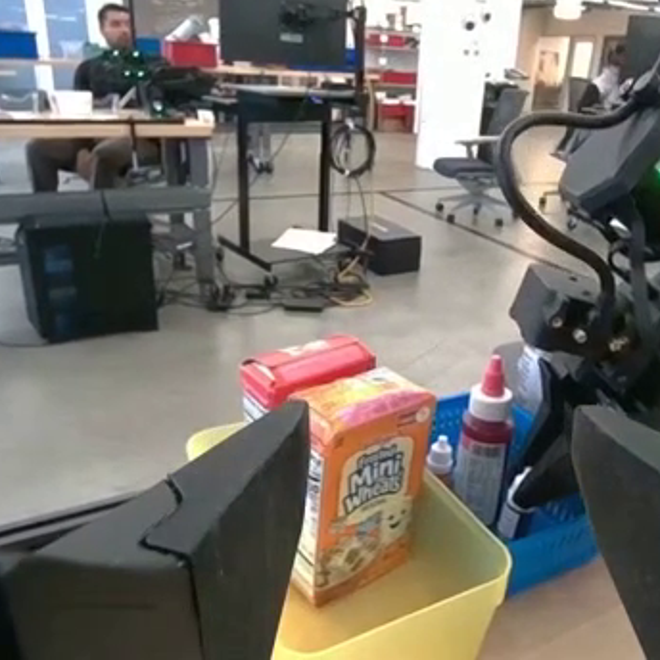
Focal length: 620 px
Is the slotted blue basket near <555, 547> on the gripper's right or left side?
Right

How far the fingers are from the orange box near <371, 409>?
Approximately 8.5in

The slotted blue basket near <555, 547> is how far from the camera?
Approximately 14.2in

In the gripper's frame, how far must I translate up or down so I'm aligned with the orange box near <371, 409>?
Down: 3.9in

